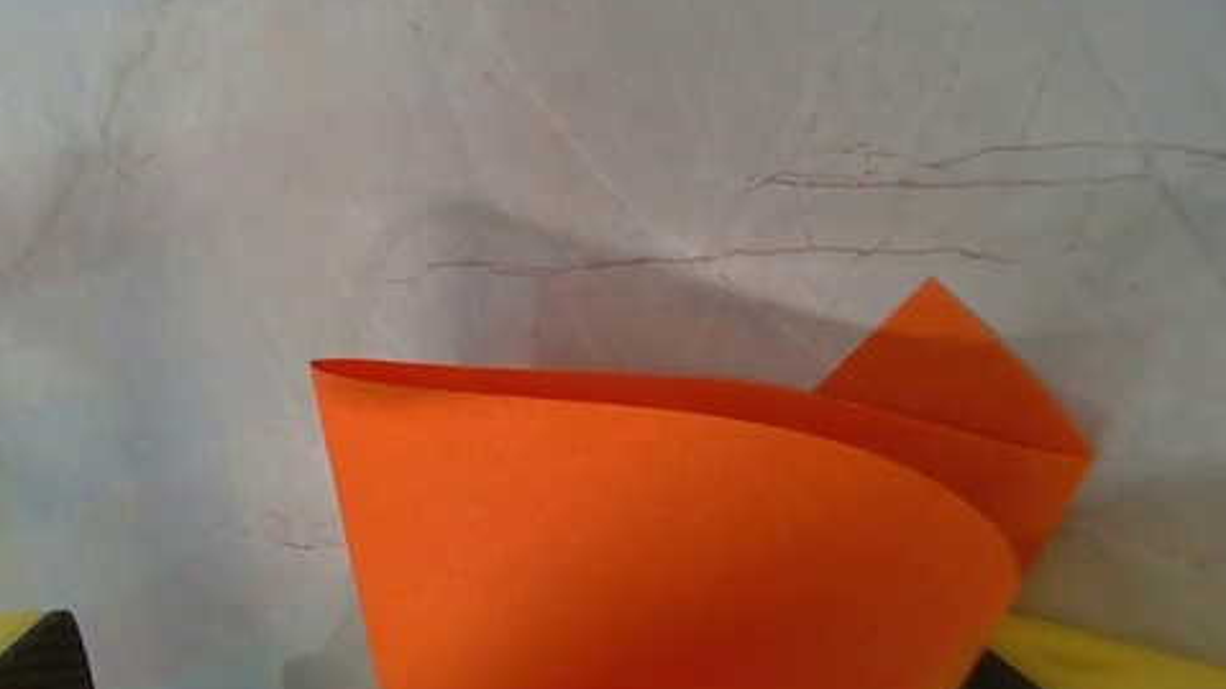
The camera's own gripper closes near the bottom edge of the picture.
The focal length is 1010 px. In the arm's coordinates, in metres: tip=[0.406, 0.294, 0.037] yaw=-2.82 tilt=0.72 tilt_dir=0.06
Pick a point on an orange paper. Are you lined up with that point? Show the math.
Orange paper: at (679, 616)
Spot straight below the gripper: (492, 659)
Gap right in the picture ~ 0.017 m
Gap up in the picture ~ 0.009 m
Picture right, in the arm's axes = (cos(yaw), sin(yaw)) = (cos(-2.82), sin(-2.82)) = (-0.949, -0.316)
Picture up, in the arm's axes = (-sin(yaw), cos(yaw)) = (0.316, -0.949)
Move = gap right * picture right + gap up * picture up = 0.017 * (-0.949, -0.316) + 0.009 * (0.316, -0.949) = (-0.013, -0.014) m
Goal = tip + move = (0.406, 0.294) + (-0.013, -0.014) = (0.393, 0.280) m
Distance to move = sqrt((-0.013)**2 + (-0.014)**2) = 0.019 m
Lined up (within 0.02 m)? 0.019 < 0.02, so yes
